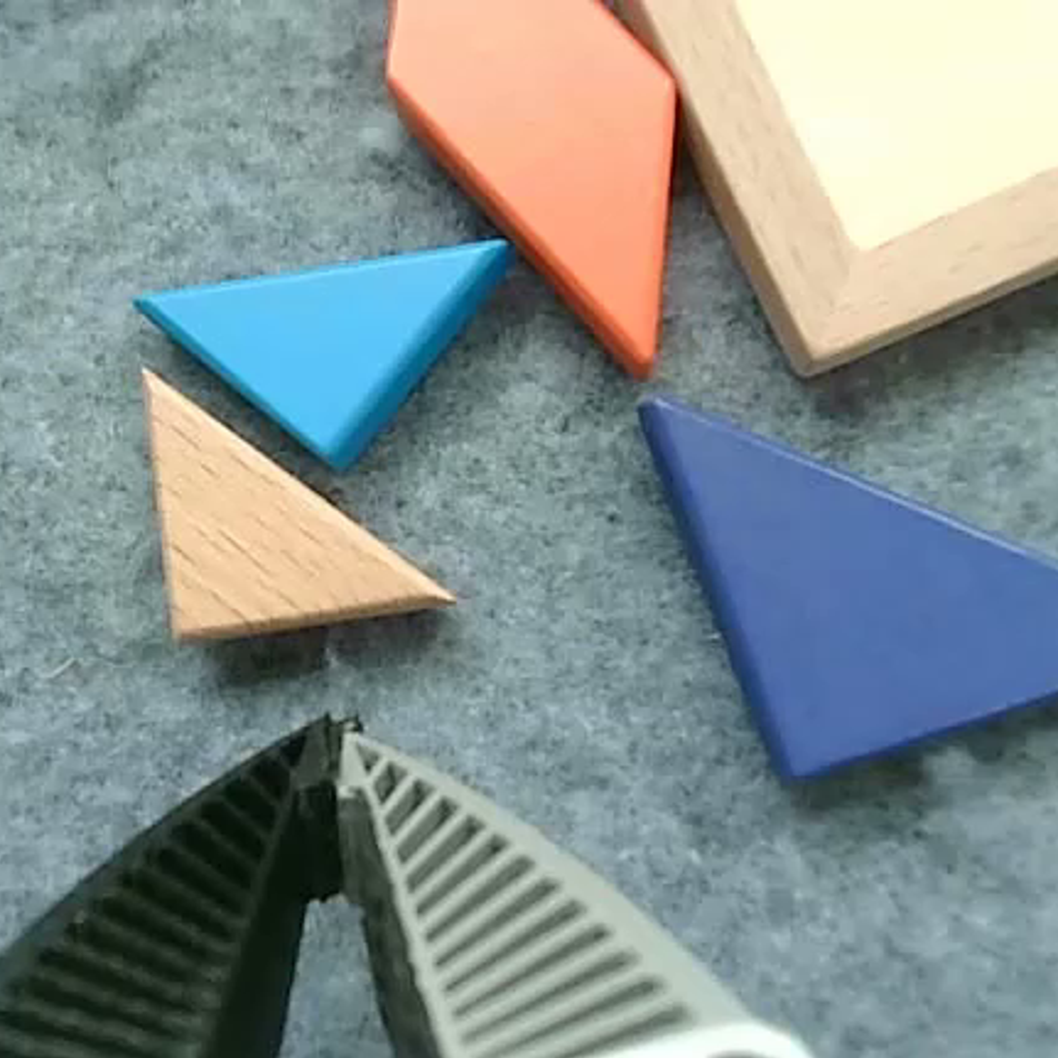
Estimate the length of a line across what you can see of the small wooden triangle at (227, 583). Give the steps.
Real size ~ 2.3 cm
Endpoints: (187, 638), (301, 484)
Size in the image = sqrt((301 - 187)**2 + (638 - 484)**2) = 192 px
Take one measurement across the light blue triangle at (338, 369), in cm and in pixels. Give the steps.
Real size ~ 2.4 cm
Endpoints: (322, 269), (353, 463)
Size in the image = sqrt((353 - 322)**2 + (463 - 269)**2) = 196 px
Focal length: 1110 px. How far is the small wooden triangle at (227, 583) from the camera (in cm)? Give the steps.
Distance from the camera = focal length * real size / size in the image = 1110 * 2.3 / 192 = 13.3 cm
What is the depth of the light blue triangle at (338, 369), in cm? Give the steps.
Distance from the camera = focal length * real size / size in the image = 1110 * 2.4 / 196 = 13.6 cm
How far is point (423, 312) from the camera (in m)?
0.133
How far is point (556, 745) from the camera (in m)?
0.135
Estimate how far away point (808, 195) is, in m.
0.127
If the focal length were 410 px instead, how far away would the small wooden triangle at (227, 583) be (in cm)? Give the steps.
Distance from the camera = focal length * real size / size in the image = 410 * 2.3 / 192 = 4.9 cm
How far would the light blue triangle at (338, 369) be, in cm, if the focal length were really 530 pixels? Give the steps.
Distance from the camera = focal length * real size / size in the image = 530 * 2.4 / 196 = 6.5 cm
